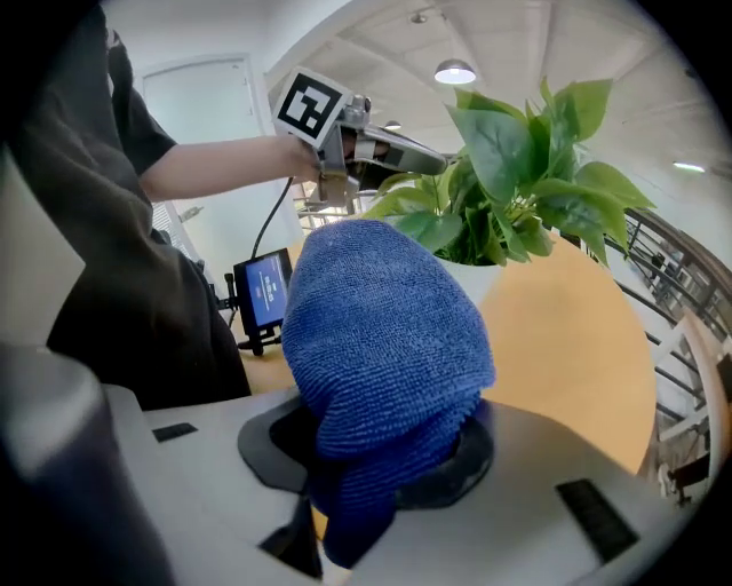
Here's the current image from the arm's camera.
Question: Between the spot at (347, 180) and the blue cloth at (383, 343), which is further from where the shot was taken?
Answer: the spot at (347, 180)

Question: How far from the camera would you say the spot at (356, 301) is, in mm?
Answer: about 72 mm

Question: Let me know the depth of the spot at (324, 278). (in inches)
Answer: about 3.1 in

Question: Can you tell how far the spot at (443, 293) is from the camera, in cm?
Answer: about 7.2 cm

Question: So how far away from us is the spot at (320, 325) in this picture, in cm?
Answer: about 7.1 cm

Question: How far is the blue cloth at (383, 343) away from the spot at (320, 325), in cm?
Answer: about 2.7 cm

